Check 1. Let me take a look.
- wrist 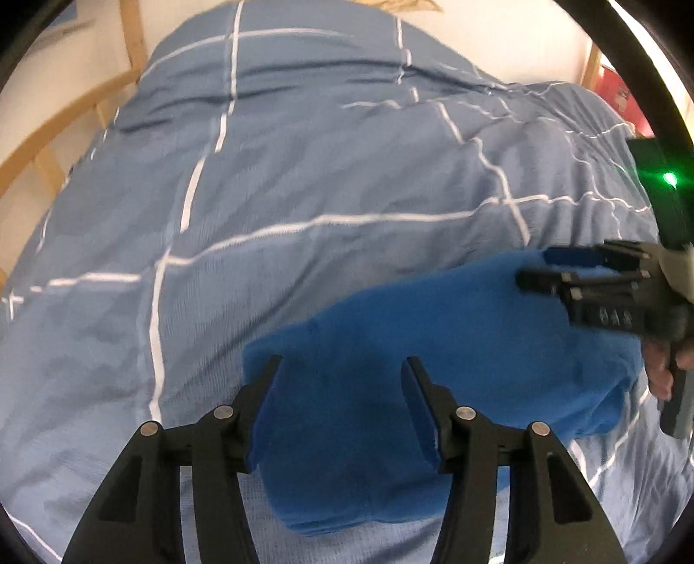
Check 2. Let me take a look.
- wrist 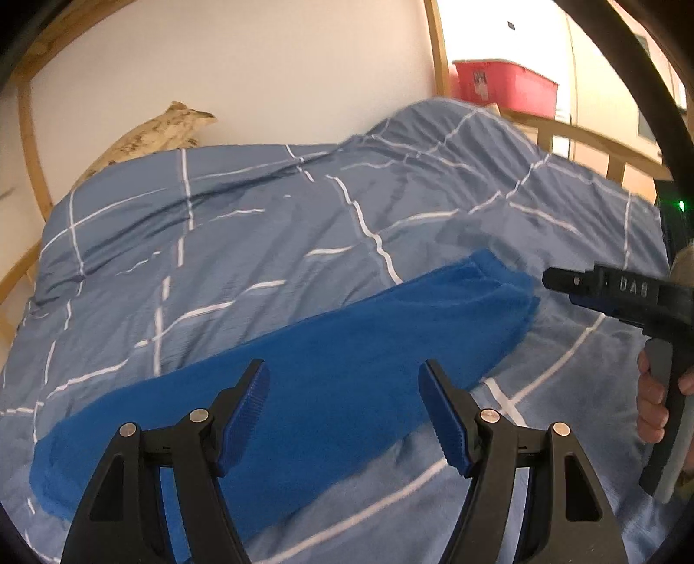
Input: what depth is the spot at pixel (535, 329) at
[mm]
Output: 227 millimetres
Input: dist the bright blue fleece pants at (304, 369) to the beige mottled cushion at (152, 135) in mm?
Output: 718 millimetres
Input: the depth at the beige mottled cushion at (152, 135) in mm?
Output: 471 millimetres
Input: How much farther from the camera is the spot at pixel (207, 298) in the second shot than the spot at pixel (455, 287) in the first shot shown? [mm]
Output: 143 millimetres
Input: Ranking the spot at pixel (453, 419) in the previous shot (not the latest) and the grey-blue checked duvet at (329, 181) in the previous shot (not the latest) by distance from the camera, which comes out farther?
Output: The grey-blue checked duvet at (329, 181) in the previous shot (not the latest)
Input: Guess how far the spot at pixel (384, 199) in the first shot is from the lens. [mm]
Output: 210 millimetres
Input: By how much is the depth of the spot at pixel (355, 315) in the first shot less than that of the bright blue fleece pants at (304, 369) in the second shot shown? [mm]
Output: 96 millimetres
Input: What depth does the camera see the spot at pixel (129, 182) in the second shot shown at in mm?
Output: 446 millimetres
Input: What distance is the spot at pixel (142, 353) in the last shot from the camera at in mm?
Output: 246 millimetres
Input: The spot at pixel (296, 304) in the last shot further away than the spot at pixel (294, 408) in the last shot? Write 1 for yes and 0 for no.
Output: 1
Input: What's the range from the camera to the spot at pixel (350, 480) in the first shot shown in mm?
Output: 101 millimetres
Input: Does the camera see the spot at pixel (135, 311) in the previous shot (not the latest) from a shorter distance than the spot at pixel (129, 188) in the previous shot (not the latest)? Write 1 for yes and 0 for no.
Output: 1
